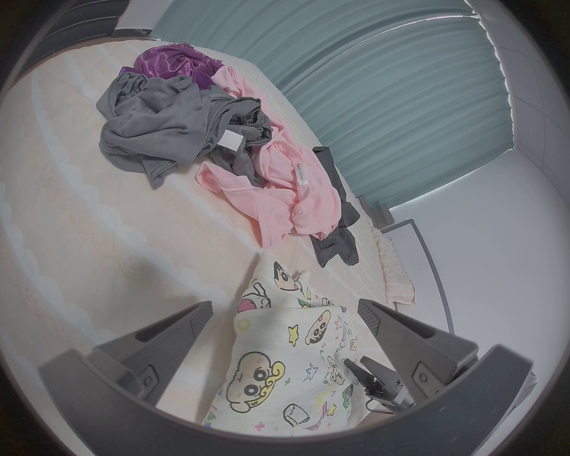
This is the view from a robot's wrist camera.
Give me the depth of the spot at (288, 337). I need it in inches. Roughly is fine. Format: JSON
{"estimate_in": 5}
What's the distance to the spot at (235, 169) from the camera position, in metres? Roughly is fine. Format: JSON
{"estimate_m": 0.19}
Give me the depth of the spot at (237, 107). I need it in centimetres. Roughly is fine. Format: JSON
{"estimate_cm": 15}
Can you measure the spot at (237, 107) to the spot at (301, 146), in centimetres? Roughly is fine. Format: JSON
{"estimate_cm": 21}
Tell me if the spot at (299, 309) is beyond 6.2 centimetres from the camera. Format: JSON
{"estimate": true}
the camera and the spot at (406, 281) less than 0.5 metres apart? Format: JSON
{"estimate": false}
